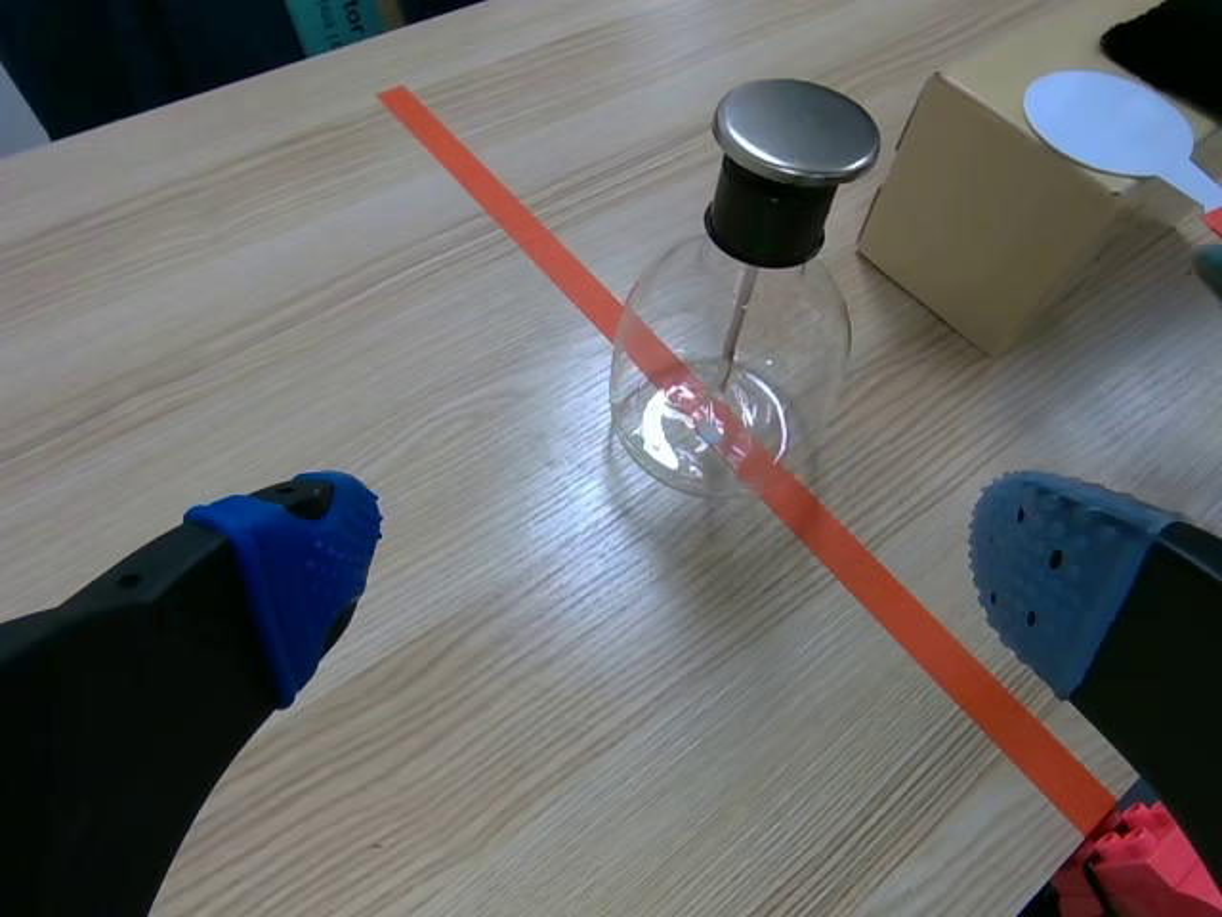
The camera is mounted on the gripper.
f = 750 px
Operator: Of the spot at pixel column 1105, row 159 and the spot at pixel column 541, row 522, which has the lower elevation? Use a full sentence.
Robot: The one that's lower is the spot at pixel column 541, row 522.
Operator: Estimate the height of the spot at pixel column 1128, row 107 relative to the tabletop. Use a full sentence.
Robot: Relative to the tabletop, the height of the spot at pixel column 1128, row 107 is 10.5 centimetres.
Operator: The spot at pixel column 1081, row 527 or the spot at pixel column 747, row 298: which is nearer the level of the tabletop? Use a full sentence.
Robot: The one that's lower is the spot at pixel column 747, row 298.
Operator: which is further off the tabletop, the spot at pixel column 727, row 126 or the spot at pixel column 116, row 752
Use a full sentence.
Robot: Of the spot at pixel column 727, row 126 and the spot at pixel column 116, row 752, the spot at pixel column 116, row 752 is higher.
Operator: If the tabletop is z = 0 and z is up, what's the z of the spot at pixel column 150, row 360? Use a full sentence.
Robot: Relative to the tabletop, the height of the spot at pixel column 150, row 360 is 0.0 centimetres.
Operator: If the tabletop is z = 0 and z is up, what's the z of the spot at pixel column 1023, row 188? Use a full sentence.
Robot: The spot at pixel column 1023, row 188 is 8.0 centimetres above the tabletop.
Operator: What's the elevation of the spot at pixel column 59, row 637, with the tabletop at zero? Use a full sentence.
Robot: The spot at pixel column 59, row 637 is 22.1 centimetres above the tabletop.
